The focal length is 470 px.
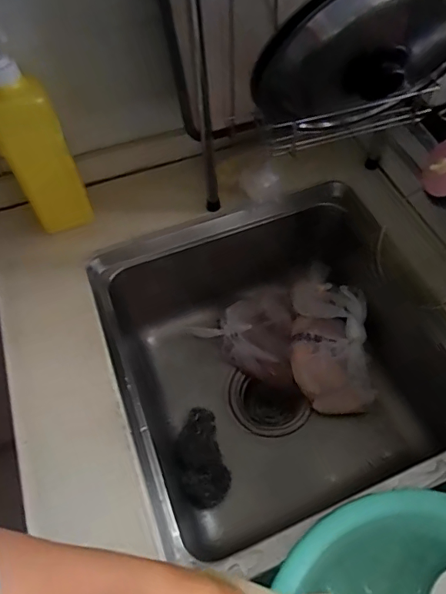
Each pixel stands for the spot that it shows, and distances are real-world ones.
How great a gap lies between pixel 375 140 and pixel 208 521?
60.6 centimetres

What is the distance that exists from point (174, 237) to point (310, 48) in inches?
13.53

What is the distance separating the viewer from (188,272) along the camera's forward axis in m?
0.74

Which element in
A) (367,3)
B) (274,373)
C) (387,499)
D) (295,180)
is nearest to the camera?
(367,3)

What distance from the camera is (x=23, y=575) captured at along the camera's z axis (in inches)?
10.26

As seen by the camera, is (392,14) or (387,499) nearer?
(392,14)

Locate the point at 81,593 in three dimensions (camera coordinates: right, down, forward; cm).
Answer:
(-7.7, 16.2, 27.2)

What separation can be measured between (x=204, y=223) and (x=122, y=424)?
0.31m

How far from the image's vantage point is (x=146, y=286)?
0.72 m

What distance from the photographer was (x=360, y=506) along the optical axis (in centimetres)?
49.9

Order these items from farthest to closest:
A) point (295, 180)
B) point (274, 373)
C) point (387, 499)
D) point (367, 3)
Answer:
point (274, 373) → point (295, 180) → point (387, 499) → point (367, 3)

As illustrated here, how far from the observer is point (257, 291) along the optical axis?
2.706ft

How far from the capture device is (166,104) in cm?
78.8

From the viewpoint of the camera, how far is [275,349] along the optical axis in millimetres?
789

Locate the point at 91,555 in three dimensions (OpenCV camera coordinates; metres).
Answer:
(-0.077, 0.153, 0.292)

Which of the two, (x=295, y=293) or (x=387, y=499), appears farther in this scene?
(x=295, y=293)

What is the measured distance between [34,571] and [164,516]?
253 mm

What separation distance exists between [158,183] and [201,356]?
29.3 centimetres

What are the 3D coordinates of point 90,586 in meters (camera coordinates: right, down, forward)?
(-0.074, 0.162, 0.276)

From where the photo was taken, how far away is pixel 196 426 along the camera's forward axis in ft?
2.34

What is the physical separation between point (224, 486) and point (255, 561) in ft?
0.62

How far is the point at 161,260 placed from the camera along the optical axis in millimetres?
699

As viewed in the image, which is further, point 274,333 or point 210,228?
point 274,333
